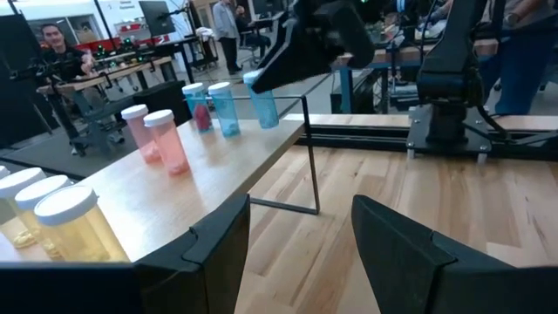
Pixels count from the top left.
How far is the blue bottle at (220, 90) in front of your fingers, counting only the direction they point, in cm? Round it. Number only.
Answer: 24
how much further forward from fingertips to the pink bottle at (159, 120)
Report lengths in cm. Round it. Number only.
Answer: 16
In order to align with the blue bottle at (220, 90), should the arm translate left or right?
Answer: left
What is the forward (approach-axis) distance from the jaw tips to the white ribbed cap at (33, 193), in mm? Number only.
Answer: 45
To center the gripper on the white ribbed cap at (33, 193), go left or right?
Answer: left
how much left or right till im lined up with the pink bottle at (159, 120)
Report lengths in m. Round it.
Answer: left 0.12
